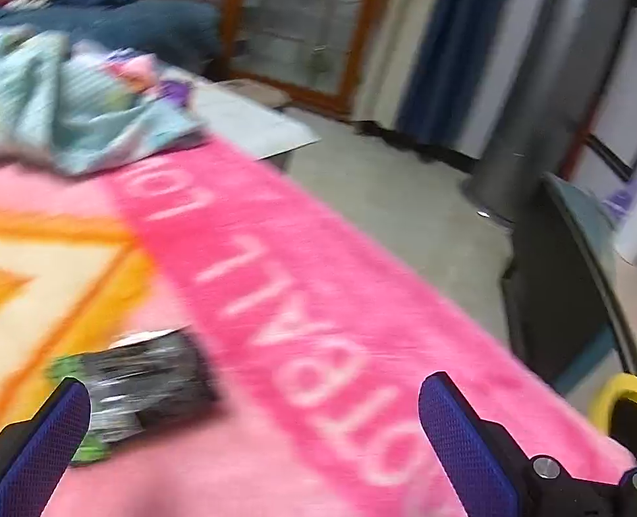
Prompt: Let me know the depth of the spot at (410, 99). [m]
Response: About 1.829 m.

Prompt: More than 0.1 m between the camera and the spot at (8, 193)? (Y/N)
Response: Y.

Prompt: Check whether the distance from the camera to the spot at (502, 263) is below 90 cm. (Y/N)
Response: N.

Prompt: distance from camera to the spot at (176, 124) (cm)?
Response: About 33.1 cm.

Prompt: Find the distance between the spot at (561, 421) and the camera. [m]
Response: About 0.222 m.

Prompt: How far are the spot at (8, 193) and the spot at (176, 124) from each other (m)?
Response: About 0.159 m.

